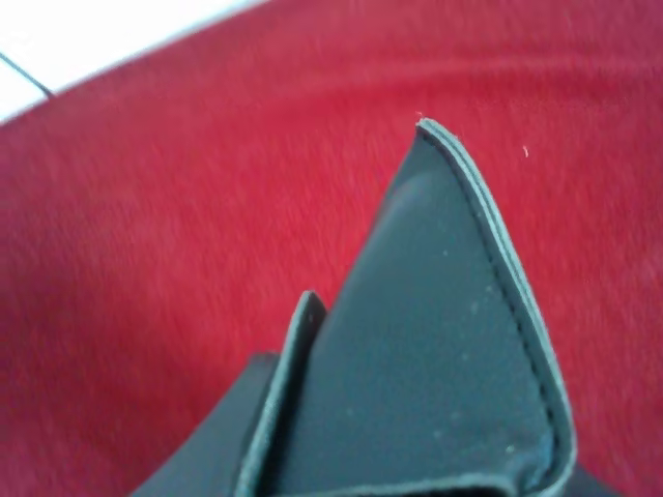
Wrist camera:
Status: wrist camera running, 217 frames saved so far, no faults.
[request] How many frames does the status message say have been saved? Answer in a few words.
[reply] 217 frames
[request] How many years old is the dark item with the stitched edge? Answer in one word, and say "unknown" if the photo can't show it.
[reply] Unknown
[request] i need the depth for the spot seen at column 414, row 362
(in inches)
[reply] 3.3 in
[request] Distance of the spot at column 110, row 382 from the lens (inches)?
[reply] 12.1 in
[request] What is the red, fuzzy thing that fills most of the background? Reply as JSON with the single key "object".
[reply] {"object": "fabric"}
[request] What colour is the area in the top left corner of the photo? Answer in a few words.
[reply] Mostly white
[request] Depth reading at the spot at column 231, row 471 (inches)?
[reply] 3.1 in
[request] quick check: the spot at column 442, row 361 or the spot at column 569, row 125 closer to cam?
[reply] the spot at column 442, row 361
